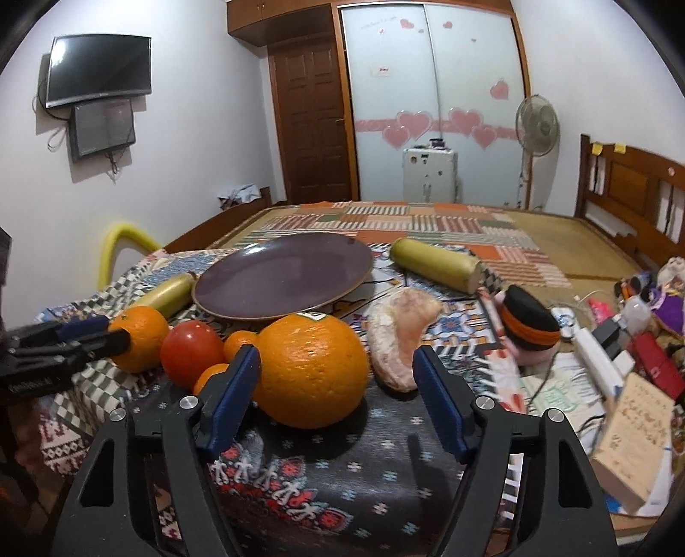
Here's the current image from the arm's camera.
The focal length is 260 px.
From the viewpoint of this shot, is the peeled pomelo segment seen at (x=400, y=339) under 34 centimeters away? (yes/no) yes
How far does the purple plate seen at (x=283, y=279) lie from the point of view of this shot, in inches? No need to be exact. It's roughly 11 inches from the lens.
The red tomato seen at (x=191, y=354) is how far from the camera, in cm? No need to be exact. Looks like 14 centimeters.
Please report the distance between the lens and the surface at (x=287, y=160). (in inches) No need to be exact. Somewhere near 107 inches.
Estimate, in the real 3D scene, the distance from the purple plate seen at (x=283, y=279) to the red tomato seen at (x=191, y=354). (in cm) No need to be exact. Looks like 15 centimeters.
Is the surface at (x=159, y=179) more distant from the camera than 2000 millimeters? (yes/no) no
